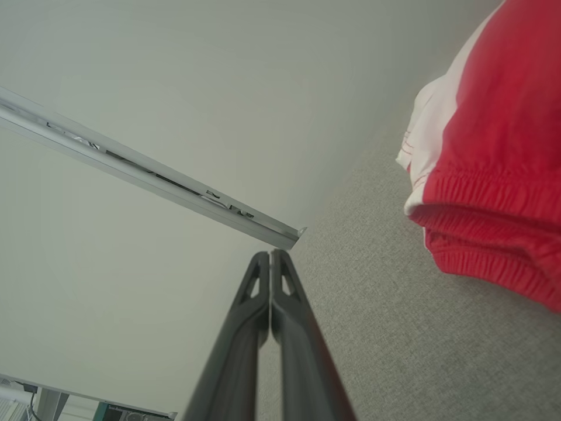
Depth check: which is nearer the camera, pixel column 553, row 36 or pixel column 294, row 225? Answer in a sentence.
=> Pixel column 553, row 36 is closest.
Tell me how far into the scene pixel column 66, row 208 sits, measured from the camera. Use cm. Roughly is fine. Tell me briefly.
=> 69 centimeters, roughly.
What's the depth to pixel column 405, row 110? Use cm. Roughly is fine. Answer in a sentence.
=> The camera is 35 centimeters from pixel column 405, row 110.
